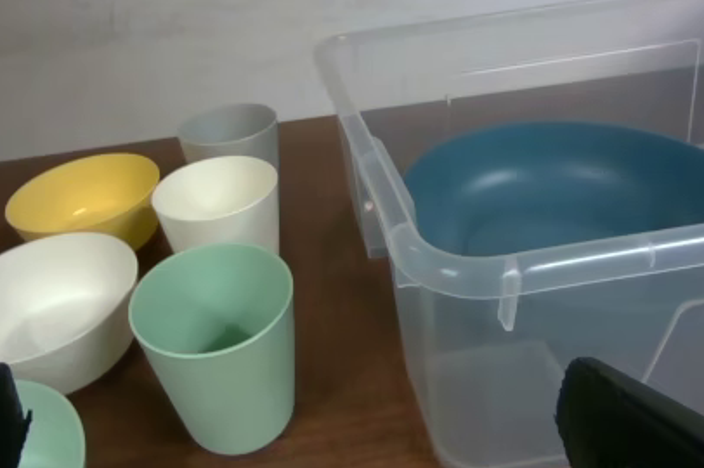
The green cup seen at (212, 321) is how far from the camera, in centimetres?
Approximately 30 cm.

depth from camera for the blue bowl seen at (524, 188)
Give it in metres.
I'd say 0.41 m.

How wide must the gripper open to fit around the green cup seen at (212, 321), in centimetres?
I'd put it at 6 cm.

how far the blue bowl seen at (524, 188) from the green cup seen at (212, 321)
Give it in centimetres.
That's roughly 25 cm.

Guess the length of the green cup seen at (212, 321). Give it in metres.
0.10 m end to end.

